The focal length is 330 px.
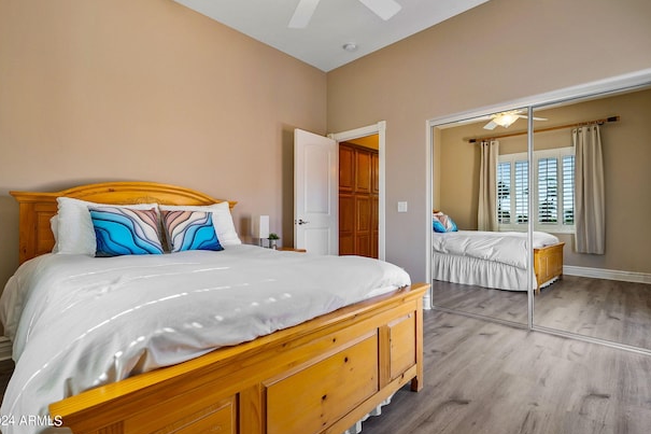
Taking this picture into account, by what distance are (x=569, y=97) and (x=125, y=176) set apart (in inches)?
150

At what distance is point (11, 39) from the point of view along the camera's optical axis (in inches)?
91.3

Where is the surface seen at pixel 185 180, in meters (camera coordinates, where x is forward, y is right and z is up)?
(3.17, -1.36, 0.36)

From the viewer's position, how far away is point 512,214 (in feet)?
10.1

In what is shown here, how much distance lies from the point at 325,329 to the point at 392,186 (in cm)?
273

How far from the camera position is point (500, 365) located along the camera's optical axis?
219 cm

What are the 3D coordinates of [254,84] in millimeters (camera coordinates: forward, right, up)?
(3740, -818, 1528)

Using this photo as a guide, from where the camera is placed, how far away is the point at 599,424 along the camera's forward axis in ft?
5.14

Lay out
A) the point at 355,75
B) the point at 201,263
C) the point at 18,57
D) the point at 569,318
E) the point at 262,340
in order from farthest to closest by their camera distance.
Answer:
1. the point at 355,75
2. the point at 569,318
3. the point at 18,57
4. the point at 201,263
5. the point at 262,340

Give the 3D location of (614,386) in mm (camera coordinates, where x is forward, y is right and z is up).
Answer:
(1914, 1704, -994)

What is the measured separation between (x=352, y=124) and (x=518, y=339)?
297cm

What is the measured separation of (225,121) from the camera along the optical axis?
3.48 meters

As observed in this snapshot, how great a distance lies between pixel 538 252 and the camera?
2932mm

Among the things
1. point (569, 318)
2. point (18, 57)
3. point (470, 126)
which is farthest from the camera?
point (470, 126)

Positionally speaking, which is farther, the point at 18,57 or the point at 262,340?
the point at 18,57

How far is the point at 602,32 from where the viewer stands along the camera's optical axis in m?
2.44

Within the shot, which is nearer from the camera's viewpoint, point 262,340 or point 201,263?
point 262,340

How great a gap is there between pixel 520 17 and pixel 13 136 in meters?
4.15

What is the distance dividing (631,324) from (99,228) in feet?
12.8

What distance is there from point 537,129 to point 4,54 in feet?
13.8

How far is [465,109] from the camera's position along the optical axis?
319cm

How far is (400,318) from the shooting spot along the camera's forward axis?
5.67 feet

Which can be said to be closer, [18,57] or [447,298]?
[18,57]
